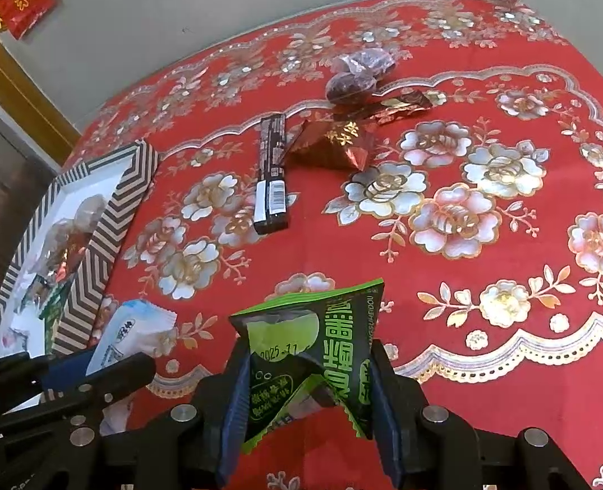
Question: What's the z-distance of the spot at pixel [325, 348] from the camera? Roughly is fine. Reply in plain English.
Answer: The distance from the camera to the spot at pixel [325, 348] comes out to 10 cm.

Question: What's the z-distance of the spot at pixel [341, 419] from the camera? Roughly is fine. Reply in plain English.
Answer: The distance from the camera to the spot at pixel [341, 419] comes out to 17 cm.

Question: What's the z-distance of the spot at pixel [142, 172] from the camera? Roughly is fine. Reply in plain English.
Answer: The distance from the camera to the spot at pixel [142, 172] comes out to 35 cm.

Question: What's the z-distance of the spot at pixel [303, 167] from the camera? Roughly is fine. Reply in plain English.
Answer: The distance from the camera to the spot at pixel [303, 167] comes out to 28 cm.

Question: What's the z-distance of the green snack packet @ [312, 350] from the camera? Roughly is fine. Reply in plain English.
Answer: The distance from the camera to the green snack packet @ [312, 350] comes out to 10 cm.

